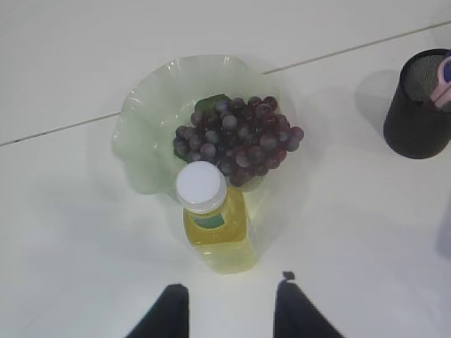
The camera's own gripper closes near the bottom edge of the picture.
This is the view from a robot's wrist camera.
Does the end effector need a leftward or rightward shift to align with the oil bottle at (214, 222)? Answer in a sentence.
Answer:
With respect to the fingers, the oil bottle at (214, 222) is located on the left.
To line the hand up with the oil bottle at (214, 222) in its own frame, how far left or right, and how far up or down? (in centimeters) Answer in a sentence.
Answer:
The in-plane displacement from the gripper axis to the oil bottle at (214, 222) amounts to 1.2 centimeters to the left and 8.3 centimeters down.
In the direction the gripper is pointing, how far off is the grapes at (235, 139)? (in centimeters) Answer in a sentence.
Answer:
The remaining forward travel before the fingers are even with the grapes at (235, 139) is 40.9 centimeters.
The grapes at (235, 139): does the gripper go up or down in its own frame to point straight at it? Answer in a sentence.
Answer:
For pointing at the grapes at (235, 139), the required vertical shift in gripper coordinates is down.
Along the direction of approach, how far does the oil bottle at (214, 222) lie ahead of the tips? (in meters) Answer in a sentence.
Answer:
Ignoring sideways offset, the oil bottle at (214, 222) is ahead of the fingertips along the approach axis by 0.256 meters.
